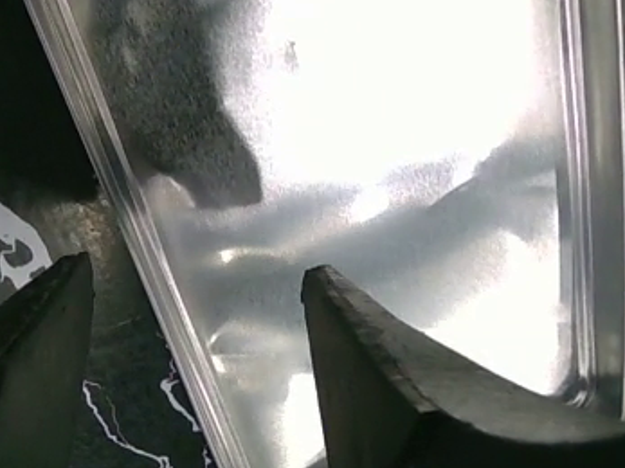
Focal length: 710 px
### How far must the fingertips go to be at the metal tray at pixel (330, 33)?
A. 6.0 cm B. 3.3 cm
A. 6.0 cm

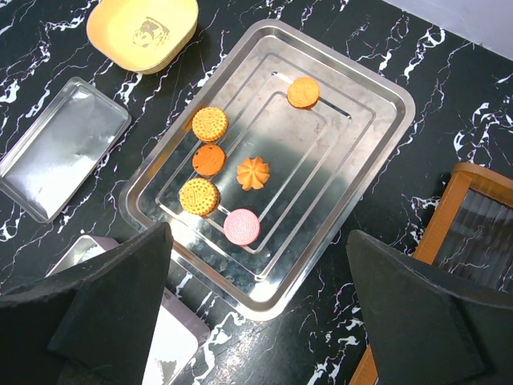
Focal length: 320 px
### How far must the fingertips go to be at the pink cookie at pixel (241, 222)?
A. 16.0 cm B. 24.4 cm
B. 24.4 cm

